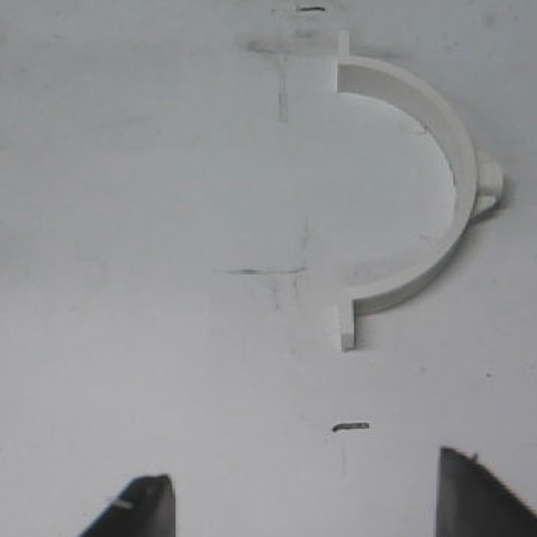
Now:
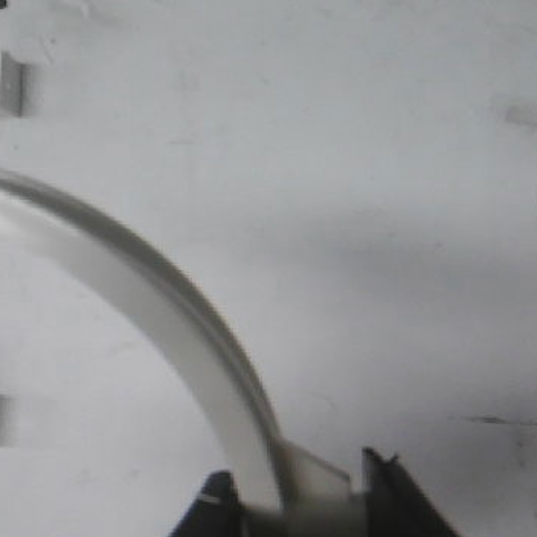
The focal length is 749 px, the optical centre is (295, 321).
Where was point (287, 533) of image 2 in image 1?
moved
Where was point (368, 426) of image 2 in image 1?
[136, 285]
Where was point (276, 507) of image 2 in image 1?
moved
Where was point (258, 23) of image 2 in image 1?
[55, 2]
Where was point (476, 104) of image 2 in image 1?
[224, 42]
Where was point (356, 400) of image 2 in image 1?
[127, 264]
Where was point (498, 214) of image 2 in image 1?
[245, 114]
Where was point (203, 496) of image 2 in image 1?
on the gripper
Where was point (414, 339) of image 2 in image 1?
[178, 212]
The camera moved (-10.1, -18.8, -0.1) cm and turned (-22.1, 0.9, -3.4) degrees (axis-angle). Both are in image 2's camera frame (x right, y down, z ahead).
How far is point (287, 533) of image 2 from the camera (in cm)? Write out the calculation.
In image 1: it moved, so can't triangulate
Depth by eye ≈ 10.4 cm
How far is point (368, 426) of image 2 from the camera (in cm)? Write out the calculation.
In image 1: (136, 285)
Lens distortion: small
Without the rotation = (136, 285) rotated by (22.1, -0.9, 3.4) degrees = (118, -38)
Shift in y = -38 - 426 = -464 px
Pixels from centre = -38 - 321 = -359 px
Depth = (focal length · move down - pixels from centre · move ahead) / shift = (749 · (-18.8) - (-359) · (-0.1)) / (-464) = (-14081.2 - 35.9) / (-464) = -14117.1 / (-464) = 30.4 cm
